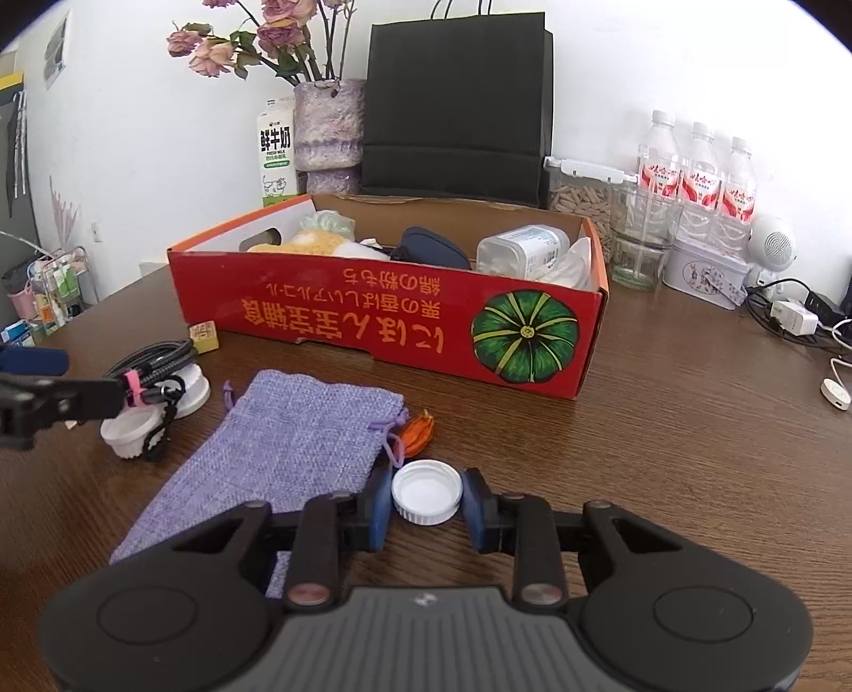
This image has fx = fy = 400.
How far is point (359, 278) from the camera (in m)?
0.221
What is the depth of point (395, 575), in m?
0.139
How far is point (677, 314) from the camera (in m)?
0.345
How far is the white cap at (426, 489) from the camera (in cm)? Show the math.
Real size ≈ 2.5 cm
Edges: (426, 459), (426, 525)
Size in the image = 525 - 459 = 66 px
Distance = focal length · real size / size in the image = 400 · 2.5 / 66 = 15.2 cm
